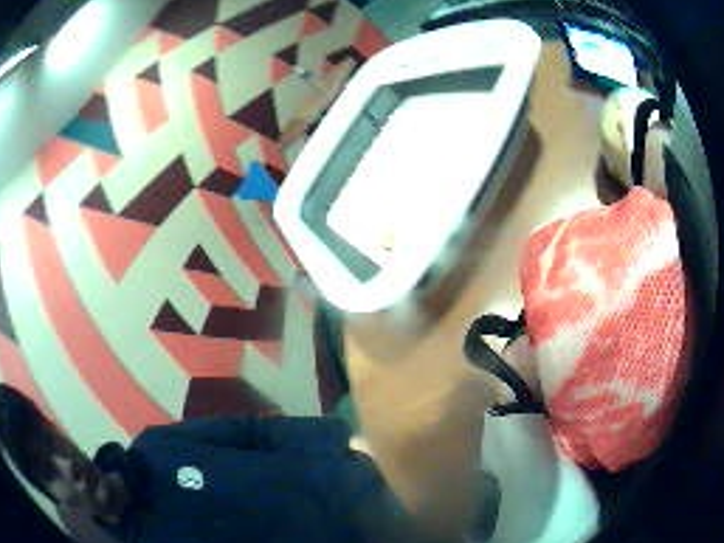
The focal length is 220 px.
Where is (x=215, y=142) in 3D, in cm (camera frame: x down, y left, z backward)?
(-118.6, 134.0, -152.9)

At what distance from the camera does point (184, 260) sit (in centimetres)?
117.4

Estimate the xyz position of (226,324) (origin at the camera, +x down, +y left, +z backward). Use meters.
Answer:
(0.348, 0.827, -1.191)

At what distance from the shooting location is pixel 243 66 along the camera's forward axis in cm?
133.3

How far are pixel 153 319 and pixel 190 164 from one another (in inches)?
54.68

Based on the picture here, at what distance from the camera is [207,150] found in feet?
4.904

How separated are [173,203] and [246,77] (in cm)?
142.3

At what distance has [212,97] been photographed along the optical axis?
51.98 inches

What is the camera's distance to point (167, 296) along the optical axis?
38.03 inches

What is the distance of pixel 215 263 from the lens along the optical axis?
1.370 metres

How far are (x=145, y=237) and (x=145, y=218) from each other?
0.171 metres

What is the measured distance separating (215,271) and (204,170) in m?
1.009

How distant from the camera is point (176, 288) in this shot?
1.037 meters

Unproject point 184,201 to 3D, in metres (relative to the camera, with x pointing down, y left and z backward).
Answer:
(-0.540, 1.402, -1.341)

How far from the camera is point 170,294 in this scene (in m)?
0.990

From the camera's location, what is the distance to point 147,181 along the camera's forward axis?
1086 millimetres

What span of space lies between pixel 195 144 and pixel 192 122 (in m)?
0.218

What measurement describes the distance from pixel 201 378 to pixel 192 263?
77.4cm
